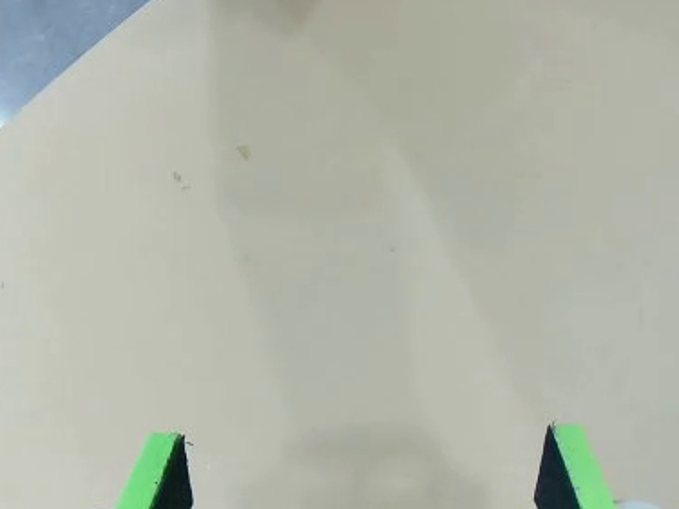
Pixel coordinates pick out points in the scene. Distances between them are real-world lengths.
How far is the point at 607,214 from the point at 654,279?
55mm

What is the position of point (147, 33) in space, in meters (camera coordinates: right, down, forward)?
(-0.166, -0.195, 0.537)

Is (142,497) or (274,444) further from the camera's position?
(274,444)

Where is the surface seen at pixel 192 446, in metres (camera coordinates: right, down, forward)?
(-0.105, 0.142, 0.459)

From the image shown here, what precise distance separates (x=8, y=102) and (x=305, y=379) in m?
1.597

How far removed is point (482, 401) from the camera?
0.424 meters

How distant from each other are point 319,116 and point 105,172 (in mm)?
186

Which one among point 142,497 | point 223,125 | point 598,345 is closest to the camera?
point 142,497

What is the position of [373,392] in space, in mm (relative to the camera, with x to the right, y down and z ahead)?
(25, 93, 440)

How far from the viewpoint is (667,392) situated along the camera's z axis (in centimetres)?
39.8

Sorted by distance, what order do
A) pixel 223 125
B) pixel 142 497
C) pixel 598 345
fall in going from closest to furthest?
pixel 142 497
pixel 598 345
pixel 223 125

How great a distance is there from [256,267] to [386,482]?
0.180m

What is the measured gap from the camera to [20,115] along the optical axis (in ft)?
1.815

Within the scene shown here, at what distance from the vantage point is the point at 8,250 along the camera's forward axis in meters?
0.526

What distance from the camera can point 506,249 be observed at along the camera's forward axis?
44.0cm

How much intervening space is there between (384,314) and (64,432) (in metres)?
0.273

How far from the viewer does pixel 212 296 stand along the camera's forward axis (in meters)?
0.478

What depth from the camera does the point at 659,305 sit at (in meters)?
0.409

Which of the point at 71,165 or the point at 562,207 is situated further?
the point at 71,165

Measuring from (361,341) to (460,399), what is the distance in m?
0.079

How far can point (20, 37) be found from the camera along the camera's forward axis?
170.1 centimetres

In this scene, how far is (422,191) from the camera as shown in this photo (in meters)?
0.460
